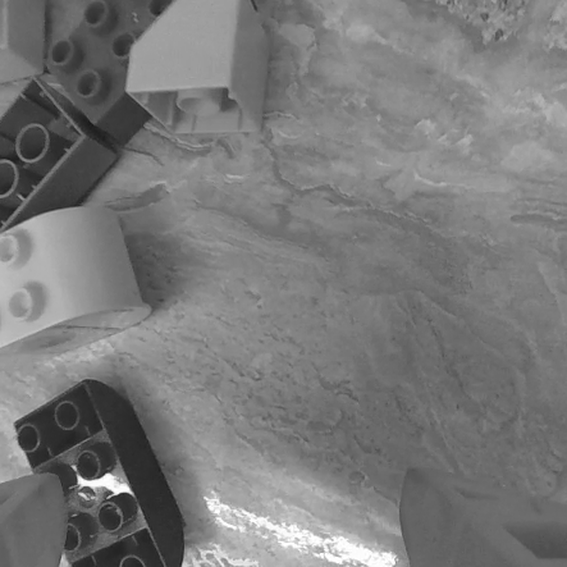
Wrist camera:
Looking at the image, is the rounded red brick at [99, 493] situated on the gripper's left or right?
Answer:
Left.
